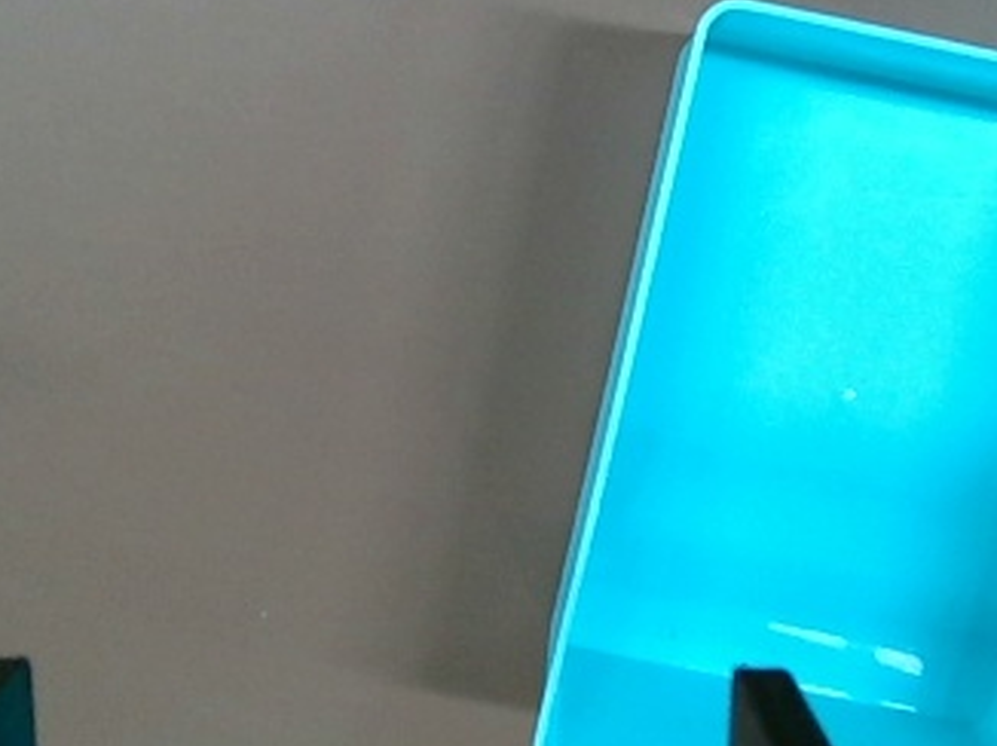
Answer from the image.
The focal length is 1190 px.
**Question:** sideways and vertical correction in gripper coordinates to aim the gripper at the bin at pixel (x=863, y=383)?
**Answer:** Right 19.9 centimeters and down 4.3 centimeters

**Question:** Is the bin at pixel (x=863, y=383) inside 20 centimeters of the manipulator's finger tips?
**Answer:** No

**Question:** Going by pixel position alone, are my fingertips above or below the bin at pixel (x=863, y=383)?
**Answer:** Below

